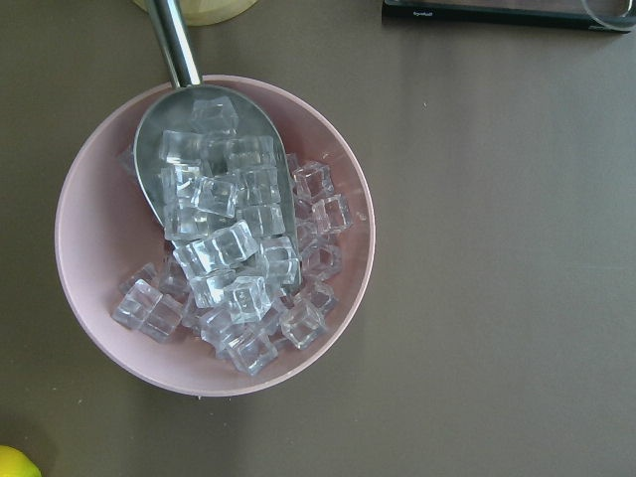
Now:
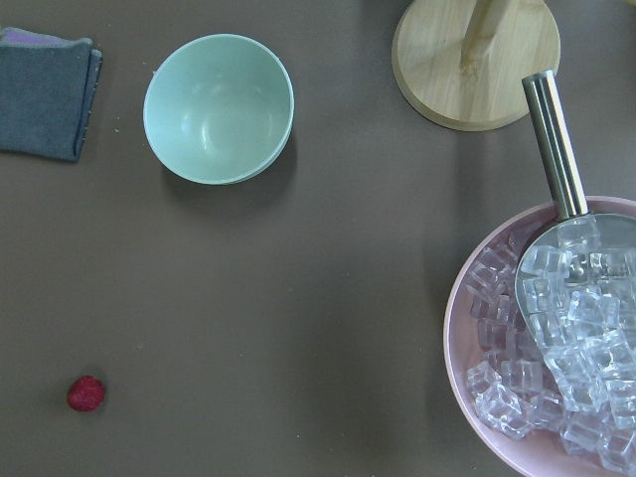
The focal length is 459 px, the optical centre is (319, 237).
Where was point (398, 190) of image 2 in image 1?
[104, 86]
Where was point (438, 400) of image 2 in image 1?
hidden
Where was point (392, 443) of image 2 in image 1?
[78, 356]
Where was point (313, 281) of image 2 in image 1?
[5, 183]
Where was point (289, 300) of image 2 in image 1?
out of view
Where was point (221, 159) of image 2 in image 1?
out of view
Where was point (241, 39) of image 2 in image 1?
out of view
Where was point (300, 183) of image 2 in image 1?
out of view
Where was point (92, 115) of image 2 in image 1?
out of view
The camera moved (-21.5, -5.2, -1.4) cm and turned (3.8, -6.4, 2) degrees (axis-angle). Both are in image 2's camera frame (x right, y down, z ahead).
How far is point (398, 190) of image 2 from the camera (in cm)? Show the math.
Match in image 1: (104, 86)
Lens distortion: small
Corrected for the turn = (104, 86) rotated by (-3.8, 6.4, -2) degrees = (163, 131)
Disparity in x = 163 − 398 = -235 px
Pixels from centre = 163 − 319 = -156 px
Depth = (focal length × move right − pixels from centre × move ahead) ÷ disparity = (459 × (-21.5) − (-156) × (-1.4)) ÷ (-235) = (-9868.5 − 218.4) ÷ (-235) = -10086.9 ÷ (-235) = 42.9 cm
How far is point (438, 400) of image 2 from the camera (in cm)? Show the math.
Match in image 1: hidden, so can't triangulate
Depth by eye ≈ 40.2 cm
